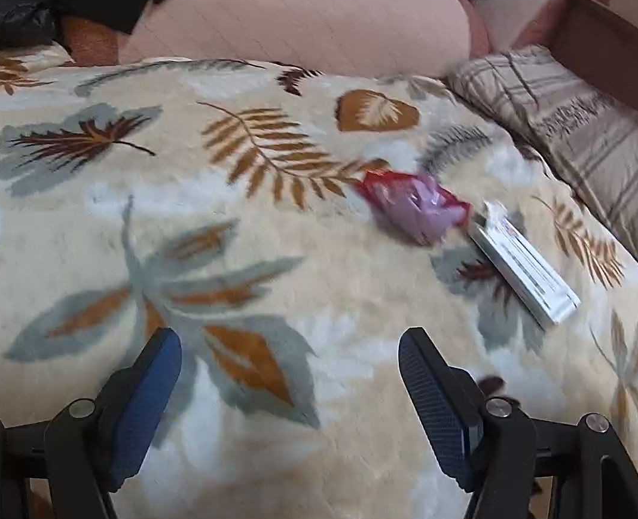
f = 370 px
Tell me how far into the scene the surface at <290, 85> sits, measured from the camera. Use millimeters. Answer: 408 millimeters
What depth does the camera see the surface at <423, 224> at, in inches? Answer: 10.0 inches
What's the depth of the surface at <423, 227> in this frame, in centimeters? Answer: 25.7 centimeters
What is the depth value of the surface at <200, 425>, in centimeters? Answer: 14.2 centimeters
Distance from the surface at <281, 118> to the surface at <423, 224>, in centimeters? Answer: 18.1 centimeters
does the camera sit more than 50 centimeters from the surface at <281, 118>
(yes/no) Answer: No
